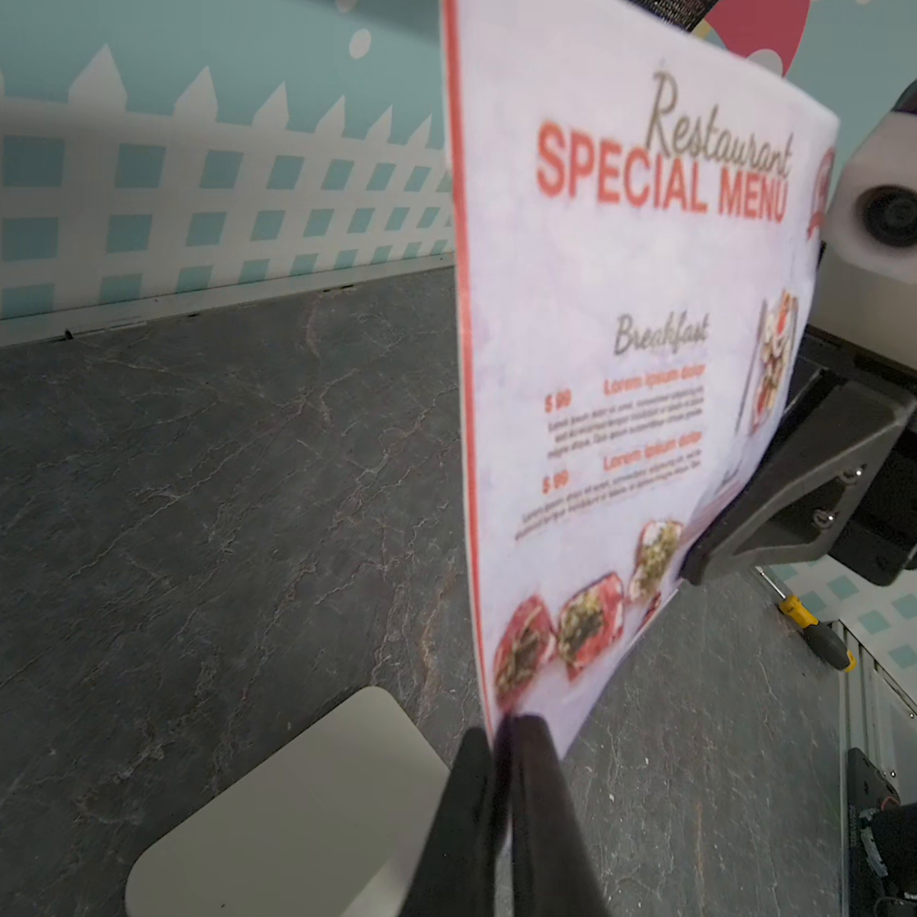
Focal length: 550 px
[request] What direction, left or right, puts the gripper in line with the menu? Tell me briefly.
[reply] Right, that's it.
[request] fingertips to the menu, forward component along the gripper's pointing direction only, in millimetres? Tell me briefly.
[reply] It's 24 millimetres.
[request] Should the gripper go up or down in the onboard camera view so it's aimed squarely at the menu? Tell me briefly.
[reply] I'd say up.
